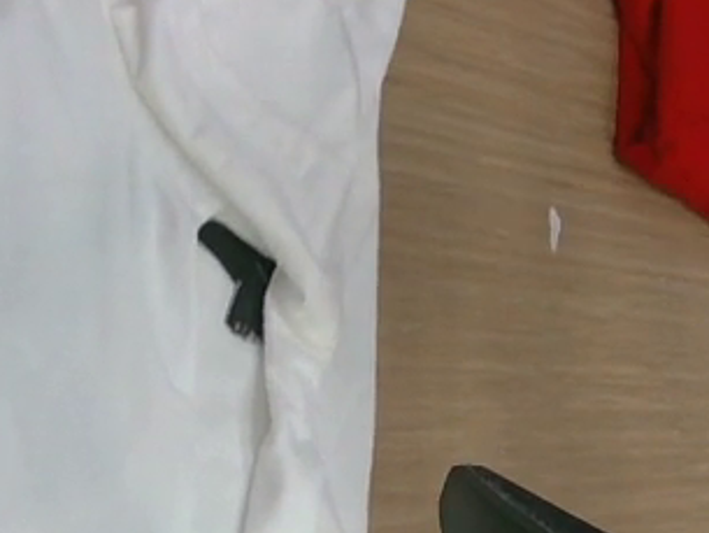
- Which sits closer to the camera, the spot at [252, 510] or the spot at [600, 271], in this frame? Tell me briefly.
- The spot at [252, 510] is closer.
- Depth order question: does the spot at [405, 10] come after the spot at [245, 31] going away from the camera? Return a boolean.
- true
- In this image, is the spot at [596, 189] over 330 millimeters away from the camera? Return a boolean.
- true
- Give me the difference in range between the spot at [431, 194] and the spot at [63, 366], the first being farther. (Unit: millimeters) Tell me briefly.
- Looks like 169 millimeters.
